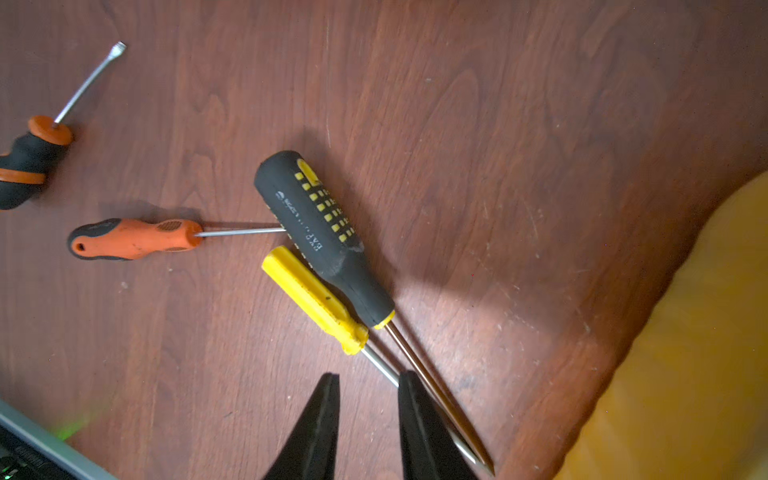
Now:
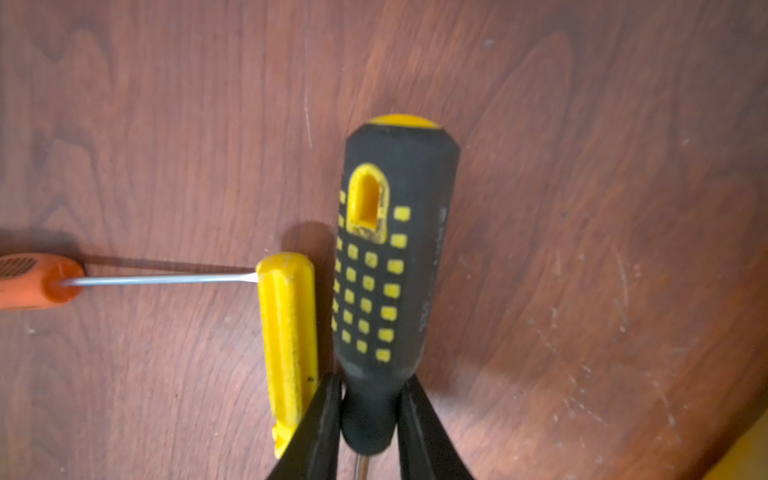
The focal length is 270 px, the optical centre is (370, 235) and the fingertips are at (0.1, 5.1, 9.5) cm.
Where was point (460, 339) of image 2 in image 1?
[426, 267]
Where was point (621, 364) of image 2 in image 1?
[540, 283]
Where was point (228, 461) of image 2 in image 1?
[279, 361]
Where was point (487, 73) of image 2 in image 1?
[428, 96]
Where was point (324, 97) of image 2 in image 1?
[337, 119]
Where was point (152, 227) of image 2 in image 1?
[241, 201]
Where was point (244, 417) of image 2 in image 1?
[289, 327]
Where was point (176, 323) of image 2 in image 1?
[251, 262]
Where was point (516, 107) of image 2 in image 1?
[447, 114]
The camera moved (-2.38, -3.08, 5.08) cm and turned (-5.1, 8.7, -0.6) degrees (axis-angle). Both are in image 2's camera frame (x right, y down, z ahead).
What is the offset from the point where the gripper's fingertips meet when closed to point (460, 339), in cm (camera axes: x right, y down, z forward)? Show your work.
Match in image 1: (426, 267)
Lens distortion: small
Corrected for the turn = (426, 267) rotated by (5.1, -8.7, 0.6) degrees = (384, 243)
Shift in y = 243 - 339 = -96 px
Pixels from centre = 243 - 235 = 8 px
Depth = (focal length * move down - pixels from centre * move ahead) / shift = (270 * (-3.08) - 8 * 5.08) / (-96) = (-831.6 - 40.64) / (-96) = -872.24 / (-96) = 9.1 cm
Right of the camera ≈ 3.0 cm
Down from the camera ≈ 3.3 cm
From the fingertips = (right, down, depth) - fingertips = (3.0, 3.3, 9.1) - (0.1, 5.1, 9.5) = (2.9, -1.8, -0.4) cm
If I closed now, would that point be between the fingertips? no
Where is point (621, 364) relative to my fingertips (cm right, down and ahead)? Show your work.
Match in image 1: (540, 283)
Lens distortion: small
Corrected for the turn = (540, 283) rotated by (5.1, -8.7, 0.6) degrees = (486, 257)
Shift in x = 486 - 621 = -135 px
Pixels from centre = 486 - 370 = 116 px
Depth = (focal length * move right - pixels from centre * move ahead) / shift = (270 * (-2.38) - 116 * 5.08) / (-135) = (-642.6 - 589.28) / (-135) = -1231.88 / (-135) = 9.1 cm
Right of the camera ≈ 8.5 cm
Down from the camera ≈ 4.1 cm
From the fingertips = (right, down, depth) - fingertips = (8.5, 4.1, 9.1) - (0.1, 5.1, 9.5) = (8.4, -1.0, -0.4) cm
If I closed now, would that point be between the fingertips? no
